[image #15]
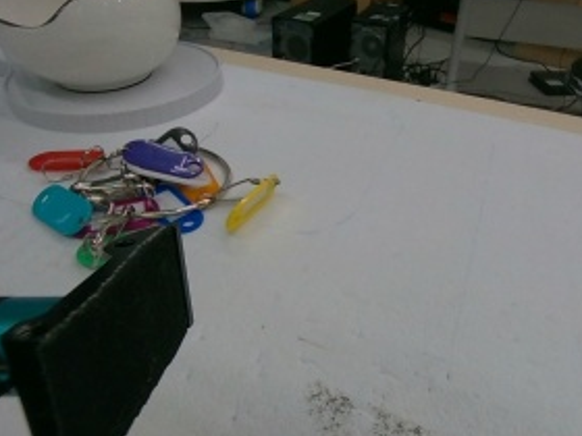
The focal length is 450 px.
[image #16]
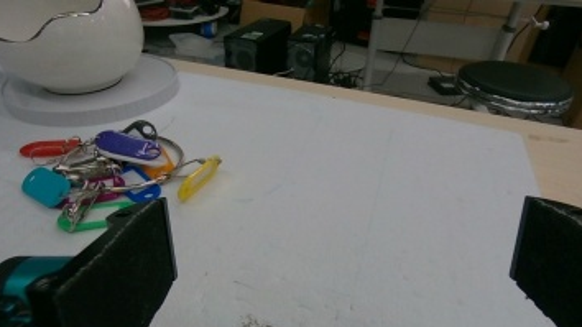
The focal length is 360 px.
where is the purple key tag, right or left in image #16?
left
